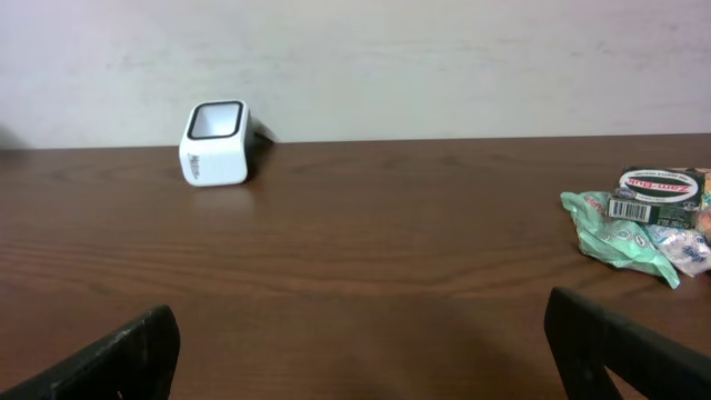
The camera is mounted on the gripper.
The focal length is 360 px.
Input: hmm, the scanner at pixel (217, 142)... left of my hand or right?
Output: left
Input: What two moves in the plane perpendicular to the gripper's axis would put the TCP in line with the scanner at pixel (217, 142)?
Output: 0.175 meters left; 0.055 meters down
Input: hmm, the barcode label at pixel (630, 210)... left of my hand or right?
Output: right
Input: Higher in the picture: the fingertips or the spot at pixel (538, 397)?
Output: the fingertips
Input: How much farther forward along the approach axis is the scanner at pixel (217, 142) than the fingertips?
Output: around 0.375 meters
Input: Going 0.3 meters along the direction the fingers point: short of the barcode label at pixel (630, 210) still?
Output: nope
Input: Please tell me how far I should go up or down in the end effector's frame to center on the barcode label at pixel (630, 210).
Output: 0.076 meters down
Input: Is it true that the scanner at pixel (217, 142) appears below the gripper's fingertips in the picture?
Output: nope
